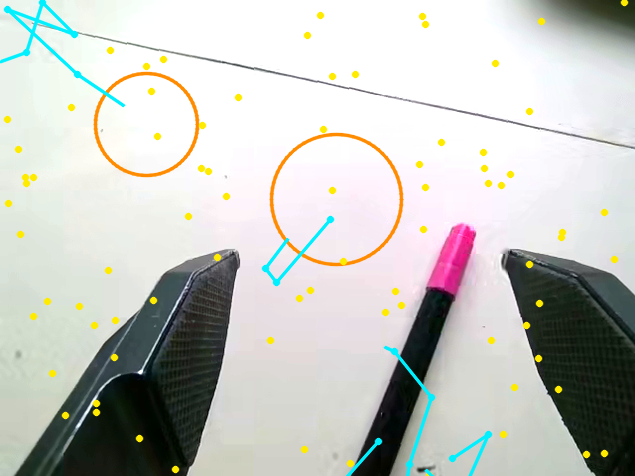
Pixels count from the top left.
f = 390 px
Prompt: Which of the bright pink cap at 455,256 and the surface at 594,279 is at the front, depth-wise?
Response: The surface at 594,279

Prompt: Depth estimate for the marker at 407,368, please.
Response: Approx. 145 mm

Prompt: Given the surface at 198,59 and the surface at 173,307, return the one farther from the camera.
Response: The surface at 198,59

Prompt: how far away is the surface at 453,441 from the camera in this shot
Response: Approx. 134 mm

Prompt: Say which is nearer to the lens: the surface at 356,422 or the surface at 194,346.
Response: The surface at 194,346

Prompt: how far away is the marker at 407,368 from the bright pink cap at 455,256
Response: Approx. 52 mm

